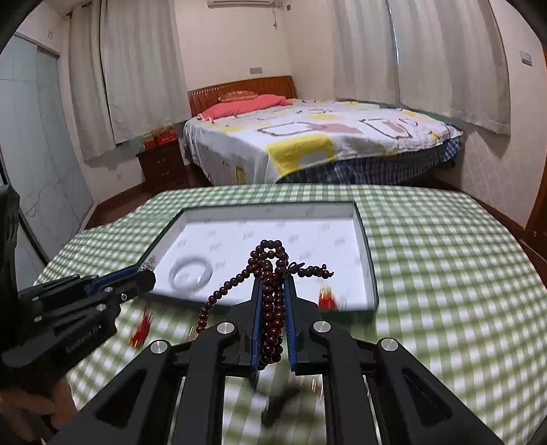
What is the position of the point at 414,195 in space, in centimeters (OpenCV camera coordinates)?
(32.9, -6.6, 43.2)

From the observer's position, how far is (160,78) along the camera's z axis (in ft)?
5.636

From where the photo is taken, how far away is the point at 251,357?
6.4cm

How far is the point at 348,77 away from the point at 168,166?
1.955 meters

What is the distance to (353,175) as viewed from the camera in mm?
685

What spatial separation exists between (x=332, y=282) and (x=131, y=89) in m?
2.527

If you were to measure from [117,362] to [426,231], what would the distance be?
49.8cm

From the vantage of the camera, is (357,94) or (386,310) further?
(357,94)

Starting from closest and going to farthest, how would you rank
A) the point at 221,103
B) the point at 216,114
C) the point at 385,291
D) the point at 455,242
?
the point at 385,291
the point at 455,242
the point at 216,114
the point at 221,103

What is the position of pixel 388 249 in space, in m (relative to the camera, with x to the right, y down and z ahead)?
(0.169, 0.038, 0.288)

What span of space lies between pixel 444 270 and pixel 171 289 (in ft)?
1.275

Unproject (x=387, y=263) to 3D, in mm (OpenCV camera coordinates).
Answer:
(155, 55, 266)

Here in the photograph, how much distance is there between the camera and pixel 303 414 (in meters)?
0.133

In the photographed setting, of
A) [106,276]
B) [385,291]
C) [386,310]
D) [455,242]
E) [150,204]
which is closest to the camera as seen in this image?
[106,276]

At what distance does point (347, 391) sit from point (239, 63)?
9.559 ft

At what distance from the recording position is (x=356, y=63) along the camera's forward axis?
141.8cm

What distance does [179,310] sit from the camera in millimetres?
248

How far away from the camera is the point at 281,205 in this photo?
377 mm

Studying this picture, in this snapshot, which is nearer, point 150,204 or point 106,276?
point 106,276

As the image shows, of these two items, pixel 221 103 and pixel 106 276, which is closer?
pixel 106 276

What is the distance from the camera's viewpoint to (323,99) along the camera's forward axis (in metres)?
2.175

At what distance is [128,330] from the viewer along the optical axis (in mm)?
220

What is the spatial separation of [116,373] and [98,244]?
1.264 feet
